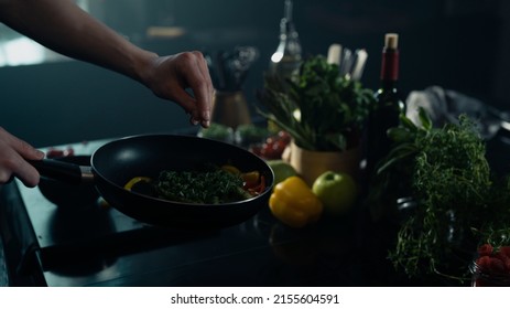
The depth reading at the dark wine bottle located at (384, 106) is one hundred seventy-eight centimetres.
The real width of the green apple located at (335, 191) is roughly eight centimetres.
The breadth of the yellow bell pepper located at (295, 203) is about nine centimetres.
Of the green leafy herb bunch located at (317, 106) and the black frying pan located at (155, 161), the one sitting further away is the green leafy herb bunch.
